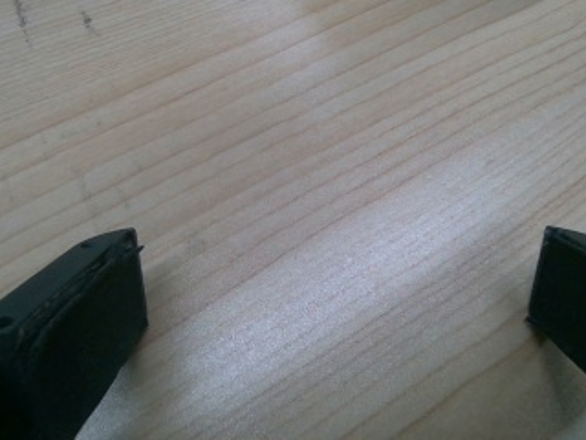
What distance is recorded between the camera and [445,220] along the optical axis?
0.108 metres

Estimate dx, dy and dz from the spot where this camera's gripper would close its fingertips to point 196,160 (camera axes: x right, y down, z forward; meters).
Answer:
(-0.039, -0.025, 0.004)

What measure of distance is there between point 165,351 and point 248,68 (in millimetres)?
92

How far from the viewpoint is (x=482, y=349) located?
93 millimetres

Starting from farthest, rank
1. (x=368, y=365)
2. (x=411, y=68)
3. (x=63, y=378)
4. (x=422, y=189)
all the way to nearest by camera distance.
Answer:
(x=411, y=68) > (x=422, y=189) > (x=368, y=365) > (x=63, y=378)

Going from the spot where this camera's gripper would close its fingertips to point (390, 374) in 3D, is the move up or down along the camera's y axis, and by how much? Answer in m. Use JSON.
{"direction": "down", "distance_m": 0.028}

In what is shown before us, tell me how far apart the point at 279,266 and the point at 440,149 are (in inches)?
2.36

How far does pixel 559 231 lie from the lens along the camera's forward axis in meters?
0.077

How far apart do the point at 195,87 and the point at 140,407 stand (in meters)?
0.095

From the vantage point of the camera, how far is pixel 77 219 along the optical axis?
4.32 inches

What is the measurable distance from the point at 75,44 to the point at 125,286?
10.7 cm

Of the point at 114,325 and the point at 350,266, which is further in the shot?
the point at 350,266

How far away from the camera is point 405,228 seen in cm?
10.7

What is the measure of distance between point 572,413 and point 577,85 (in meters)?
0.102

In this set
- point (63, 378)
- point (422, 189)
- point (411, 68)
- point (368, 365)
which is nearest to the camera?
point (63, 378)

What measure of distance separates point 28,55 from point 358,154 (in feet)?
0.393

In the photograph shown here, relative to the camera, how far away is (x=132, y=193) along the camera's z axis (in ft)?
0.371

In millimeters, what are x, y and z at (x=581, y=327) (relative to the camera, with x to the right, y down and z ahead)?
(54, 20, 73)

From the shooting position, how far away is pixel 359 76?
132mm

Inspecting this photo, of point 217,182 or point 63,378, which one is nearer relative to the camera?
point 63,378

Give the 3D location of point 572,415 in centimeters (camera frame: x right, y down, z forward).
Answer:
(6.1, 4.3, 8.6)

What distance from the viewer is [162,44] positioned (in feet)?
0.458

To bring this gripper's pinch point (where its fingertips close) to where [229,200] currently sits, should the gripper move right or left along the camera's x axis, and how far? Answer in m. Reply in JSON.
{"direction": "left", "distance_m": 0.028}

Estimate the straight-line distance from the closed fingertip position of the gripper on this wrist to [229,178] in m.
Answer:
0.034

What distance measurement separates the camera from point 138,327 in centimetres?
8.9

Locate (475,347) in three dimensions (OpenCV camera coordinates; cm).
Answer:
(4.3, 3.0, 9.3)

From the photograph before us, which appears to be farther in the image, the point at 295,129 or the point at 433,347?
the point at 295,129
